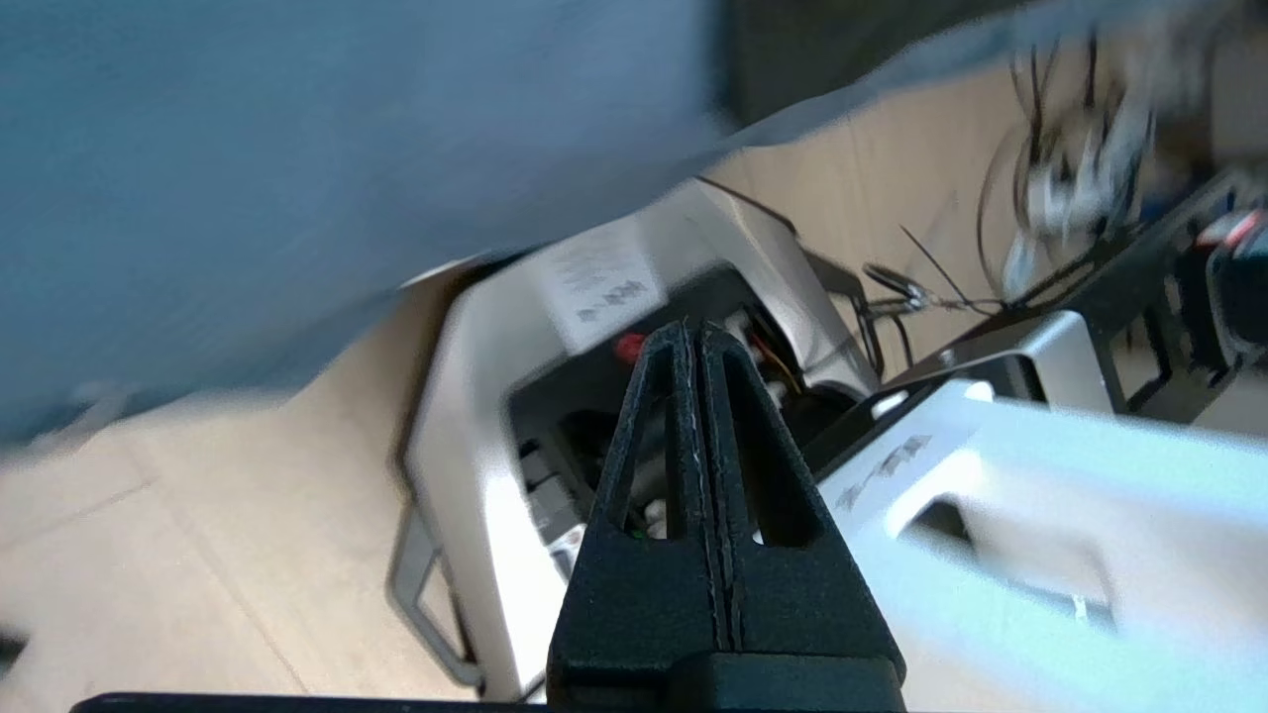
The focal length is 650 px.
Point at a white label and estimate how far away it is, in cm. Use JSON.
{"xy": [596, 273], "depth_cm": 59.8}
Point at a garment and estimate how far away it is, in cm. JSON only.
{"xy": [200, 293], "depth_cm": 21.1}
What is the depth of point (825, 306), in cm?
70.6
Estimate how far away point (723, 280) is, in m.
0.66
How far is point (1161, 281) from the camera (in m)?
0.45
